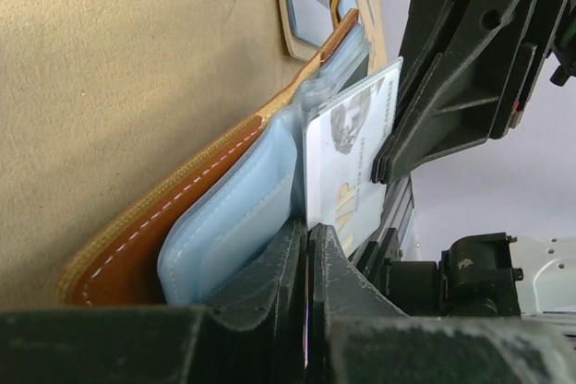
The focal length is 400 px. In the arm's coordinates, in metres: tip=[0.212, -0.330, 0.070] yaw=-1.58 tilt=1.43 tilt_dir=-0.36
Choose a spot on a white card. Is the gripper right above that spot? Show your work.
White card: pixel (349, 129)
Going straight down, the gripper lands at: (179, 240)
Gap right in the picture ≈ -0.017 m, after correcting for the viewing angle (in raw pixels, the point is right of the landing spot)
Gap up in the picture ≈ 0.031 m
Picture right, in the arm's axes = (cos(yaw), sin(yaw)) = (cos(-1.58), sin(-1.58)) = (-0.009, -1.000)
Picture up, in the arm's axes = (-sin(yaw), cos(yaw)) = (1.000, -0.009)
Move = gap right * picture right + gap up * picture up = -0.017 * (-0.009, -1.000) + 0.031 * (1.000, -0.009) = (0.031, 0.017) m
New position = tip + move = (0.212, -0.330) + (0.031, 0.017) = (0.243, -0.313) m
Distance to move = sqrt(0.031^2 + 0.017^2) = 0.035 m
Lined up (within 0.02 m)? 0.035 >= 0.02, so no
